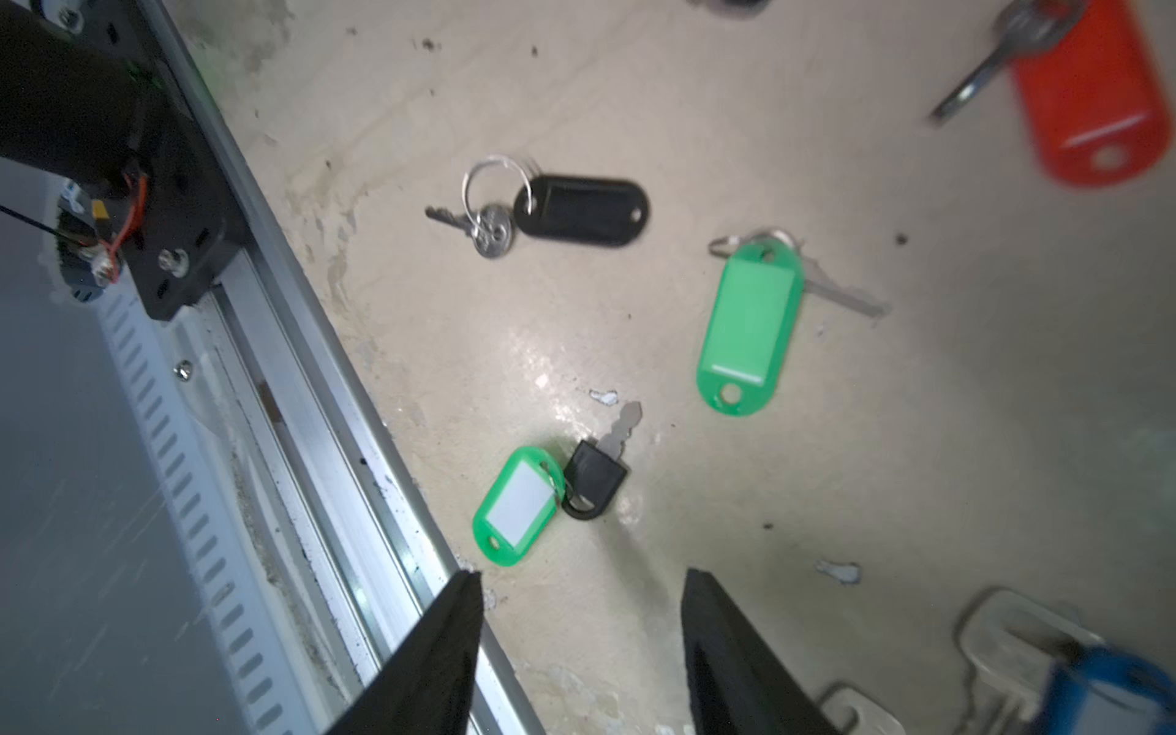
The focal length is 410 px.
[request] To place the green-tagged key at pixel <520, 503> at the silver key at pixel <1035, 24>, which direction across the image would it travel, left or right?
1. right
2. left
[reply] 1. right
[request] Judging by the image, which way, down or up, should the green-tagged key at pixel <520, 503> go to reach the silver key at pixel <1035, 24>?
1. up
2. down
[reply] 1. up
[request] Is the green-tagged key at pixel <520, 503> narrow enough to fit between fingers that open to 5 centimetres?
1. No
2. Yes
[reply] 2. Yes
